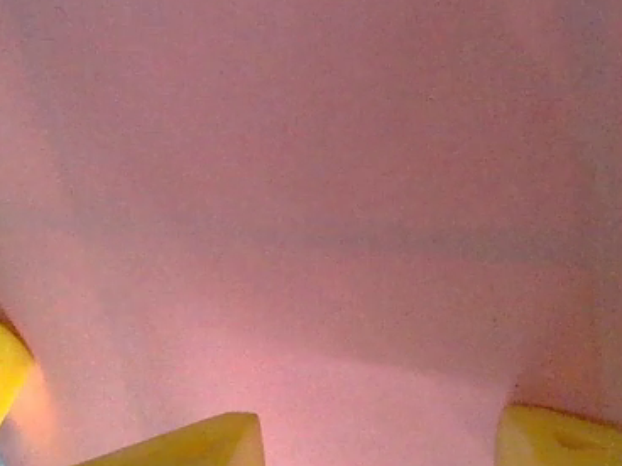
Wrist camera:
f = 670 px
Question: What's the z-distance of the sheet @ (382, 90) from the camera?
A. 0.017 m
B. 0.083 m
C. 0.038 m
D. 0.180 m
Answer: B

Question: checking depth order, the spot at (494, 286) or the spot at (90, 208) nearer the camera?
A. the spot at (90, 208)
B. the spot at (494, 286)
Answer: B

Question: Say whether the spot at (528, 78) is located less than 0.03 m from the camera that shot this.
A. No
B. Yes
Answer: A

